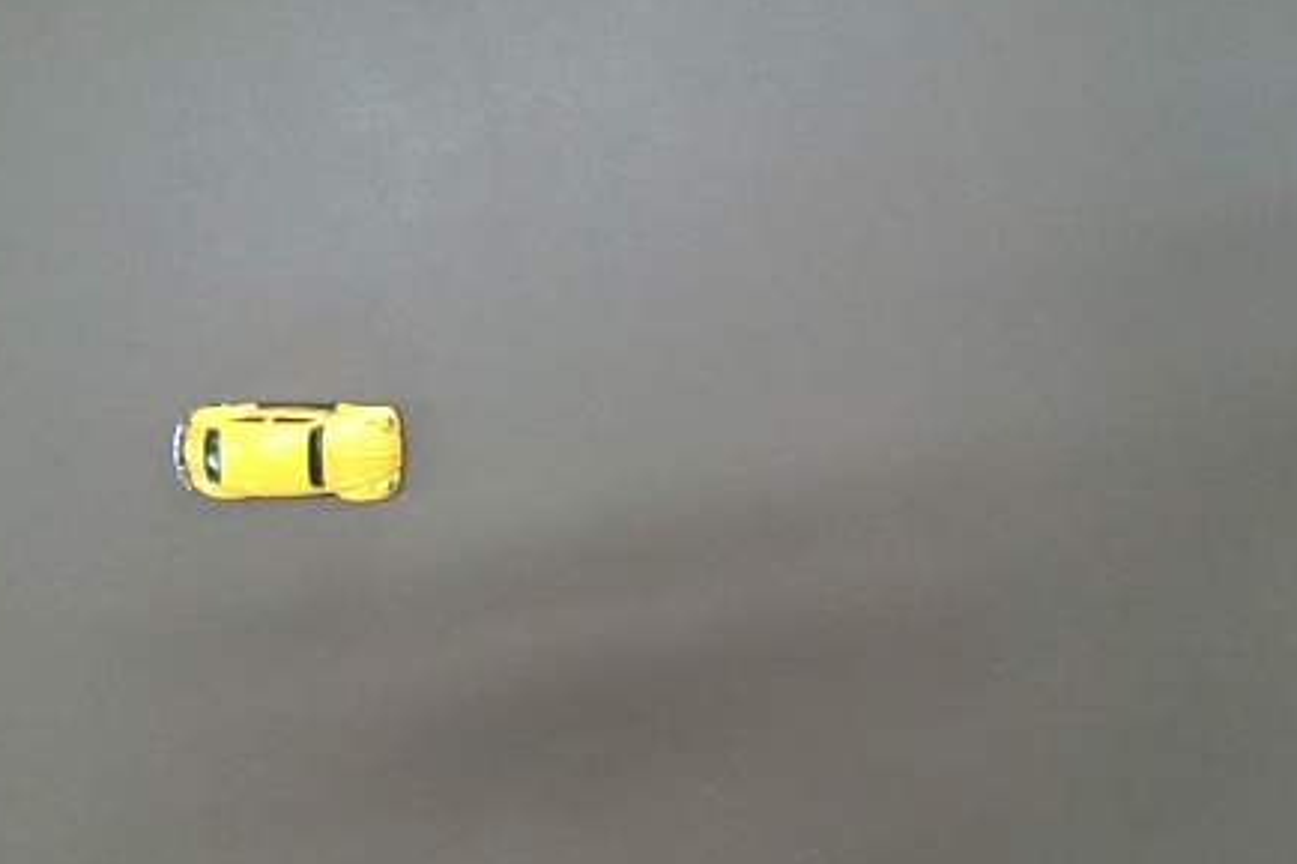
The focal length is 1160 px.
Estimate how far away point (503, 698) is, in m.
0.604
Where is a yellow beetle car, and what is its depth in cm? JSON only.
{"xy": [237, 449], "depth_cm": 54.9}
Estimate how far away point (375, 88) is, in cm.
56.0
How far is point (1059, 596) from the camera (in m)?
0.603
